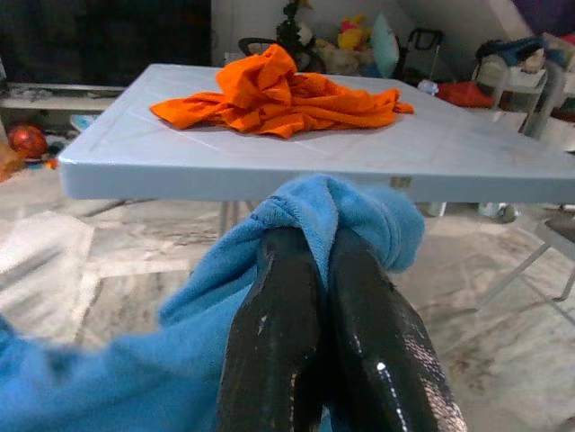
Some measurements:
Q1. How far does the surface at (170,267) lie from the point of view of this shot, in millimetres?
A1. 1354 mm

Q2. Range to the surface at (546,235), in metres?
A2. 1.064 m

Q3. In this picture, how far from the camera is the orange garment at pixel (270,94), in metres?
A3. 0.489 m

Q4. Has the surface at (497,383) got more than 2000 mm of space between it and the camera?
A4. nope

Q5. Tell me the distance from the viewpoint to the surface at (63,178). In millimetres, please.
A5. 365 mm

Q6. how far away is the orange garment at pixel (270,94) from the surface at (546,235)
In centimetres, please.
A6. 98.8 cm

